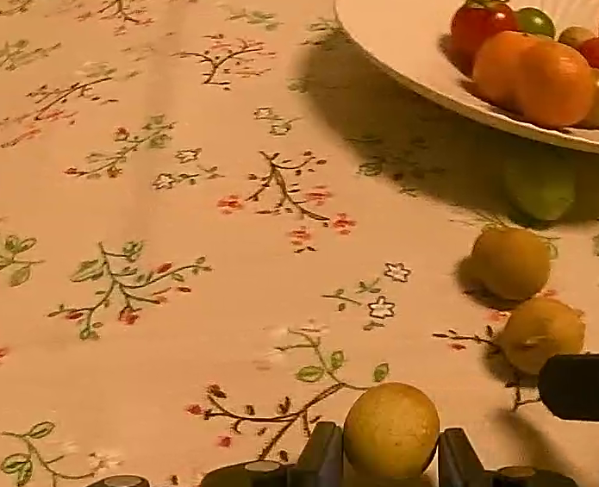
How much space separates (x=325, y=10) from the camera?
0.39m

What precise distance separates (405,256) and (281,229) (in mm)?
48

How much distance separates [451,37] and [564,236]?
134mm

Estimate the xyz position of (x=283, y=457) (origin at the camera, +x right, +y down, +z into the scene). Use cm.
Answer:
(-0.6, 6.0, 17.5)

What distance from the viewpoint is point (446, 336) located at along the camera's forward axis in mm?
207

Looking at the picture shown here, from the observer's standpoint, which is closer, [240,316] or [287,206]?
[240,316]

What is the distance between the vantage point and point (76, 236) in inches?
9.41

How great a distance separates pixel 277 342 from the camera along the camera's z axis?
0.20 metres

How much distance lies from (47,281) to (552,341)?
0.571ft

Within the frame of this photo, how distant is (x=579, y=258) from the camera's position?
23.5 centimetres

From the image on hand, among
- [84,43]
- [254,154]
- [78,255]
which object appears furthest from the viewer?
[84,43]

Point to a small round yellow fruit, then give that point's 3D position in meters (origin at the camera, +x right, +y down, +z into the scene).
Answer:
(391, 430), at (0.021, 0.043, 0.144)

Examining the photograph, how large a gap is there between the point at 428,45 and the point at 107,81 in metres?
0.17

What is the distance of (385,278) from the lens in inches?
8.87

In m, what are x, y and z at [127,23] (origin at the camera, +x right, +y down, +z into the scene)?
(-0.110, -0.138, 0.378)

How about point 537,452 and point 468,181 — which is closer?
point 537,452

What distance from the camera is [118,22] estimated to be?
378 mm

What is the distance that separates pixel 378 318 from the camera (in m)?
0.21
